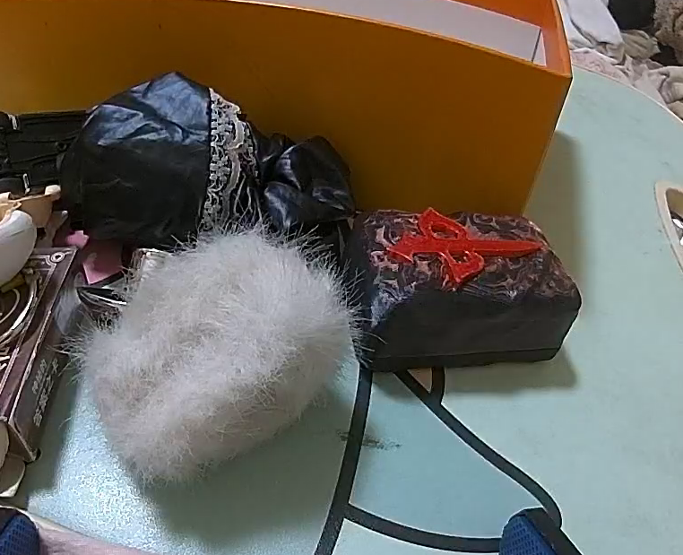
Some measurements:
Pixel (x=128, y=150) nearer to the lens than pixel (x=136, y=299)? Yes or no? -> No
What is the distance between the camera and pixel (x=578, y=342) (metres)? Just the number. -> 0.155
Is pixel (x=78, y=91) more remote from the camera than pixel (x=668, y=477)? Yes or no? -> Yes
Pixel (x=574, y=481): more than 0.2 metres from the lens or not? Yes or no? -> No
